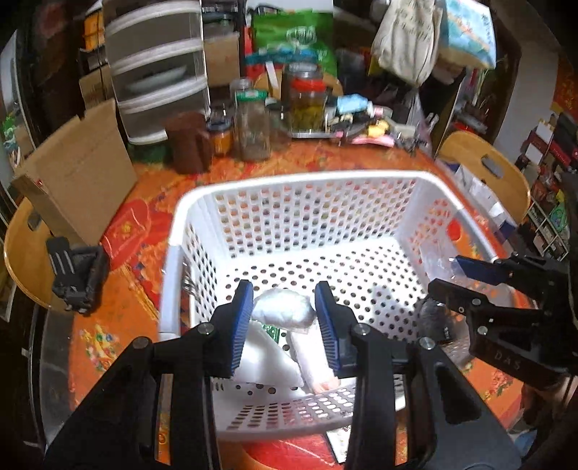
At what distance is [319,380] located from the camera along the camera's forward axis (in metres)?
0.17

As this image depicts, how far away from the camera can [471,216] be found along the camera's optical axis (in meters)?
0.38

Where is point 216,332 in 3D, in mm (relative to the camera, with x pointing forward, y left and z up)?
(76, 25, -39)

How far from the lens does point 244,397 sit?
17.8cm

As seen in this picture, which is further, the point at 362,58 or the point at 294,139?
the point at 362,58

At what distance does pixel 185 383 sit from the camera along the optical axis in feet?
0.16

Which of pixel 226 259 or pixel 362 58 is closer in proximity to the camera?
pixel 226 259

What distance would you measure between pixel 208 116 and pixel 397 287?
1.659 ft

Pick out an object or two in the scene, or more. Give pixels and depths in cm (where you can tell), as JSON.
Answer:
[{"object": "black clamp", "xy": [74, 274]}, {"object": "brown mug", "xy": [189, 143], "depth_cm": 38.4}, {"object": "white soft pouch", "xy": [283, 310], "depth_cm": 11.5}, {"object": "white perforated basket", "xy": [300, 180], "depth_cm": 22.3}, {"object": "cardboard box", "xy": [77, 170]}]

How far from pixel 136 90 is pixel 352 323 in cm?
56.9

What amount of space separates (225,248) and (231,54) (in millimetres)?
811

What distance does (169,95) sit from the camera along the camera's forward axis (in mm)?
369

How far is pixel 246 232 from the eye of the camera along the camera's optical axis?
0.850 feet

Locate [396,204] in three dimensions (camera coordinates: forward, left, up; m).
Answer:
(0.270, -0.152, 0.034)

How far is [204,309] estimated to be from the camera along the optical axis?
0.20m

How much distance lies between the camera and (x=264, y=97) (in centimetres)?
37.5

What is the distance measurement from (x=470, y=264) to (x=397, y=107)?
2.060 ft

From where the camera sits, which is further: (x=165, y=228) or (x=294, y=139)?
(x=294, y=139)
